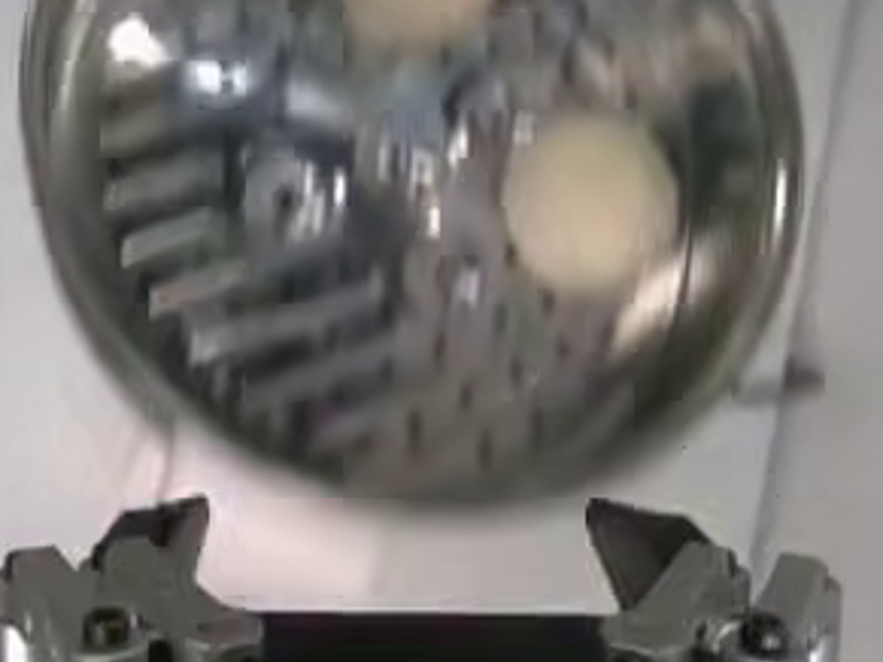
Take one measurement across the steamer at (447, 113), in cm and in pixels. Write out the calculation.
Actual size ≈ 28.6 cm
Opposite edges: (26, 144), (795, 89)
Size in pixels = √((795 - 26)² + (144 - 89)²) = 771 px
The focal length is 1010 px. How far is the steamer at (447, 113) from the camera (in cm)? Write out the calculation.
Distance from the camera = focal length × actual size / size in pixels = 1010 × 28.6 / 771 = 37.5 cm
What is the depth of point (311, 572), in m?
0.34
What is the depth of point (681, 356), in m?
0.41
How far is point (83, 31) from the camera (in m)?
0.38
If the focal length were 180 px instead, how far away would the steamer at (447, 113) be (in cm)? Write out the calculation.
Distance from the camera = focal length × actual size / size in pixels = 180 × 28.6 / 771 = 6.7 cm
